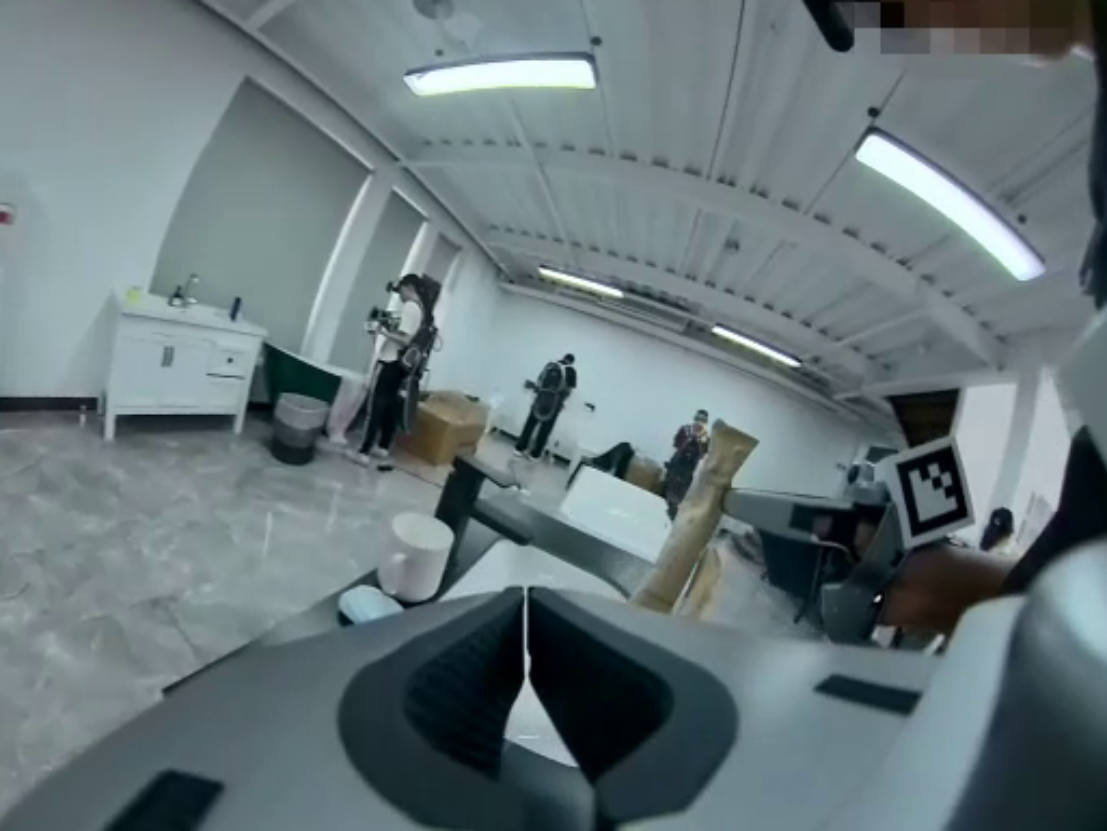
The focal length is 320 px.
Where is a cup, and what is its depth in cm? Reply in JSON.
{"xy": [419, 542], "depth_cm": 38.3}
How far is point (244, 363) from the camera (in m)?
1.87
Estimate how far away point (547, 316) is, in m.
5.00
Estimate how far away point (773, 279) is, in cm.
253.9
